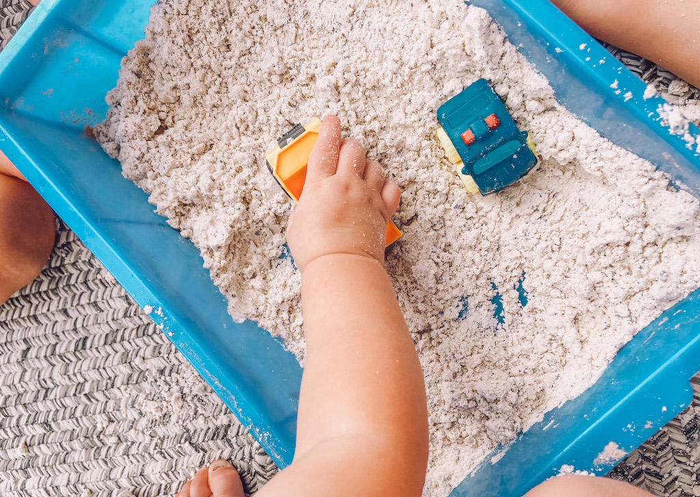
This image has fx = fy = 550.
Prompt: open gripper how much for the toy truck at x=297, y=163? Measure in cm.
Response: 5.4 cm

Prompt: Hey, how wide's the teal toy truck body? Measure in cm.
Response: 5.1 cm

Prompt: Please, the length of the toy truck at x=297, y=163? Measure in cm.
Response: 10.6 cm

